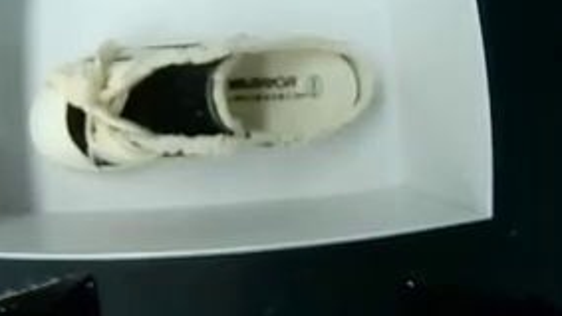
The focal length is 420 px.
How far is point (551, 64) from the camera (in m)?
0.35
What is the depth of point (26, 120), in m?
0.34
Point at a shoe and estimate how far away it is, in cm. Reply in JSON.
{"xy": [124, 106], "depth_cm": 28.4}
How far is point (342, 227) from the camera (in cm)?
23.2
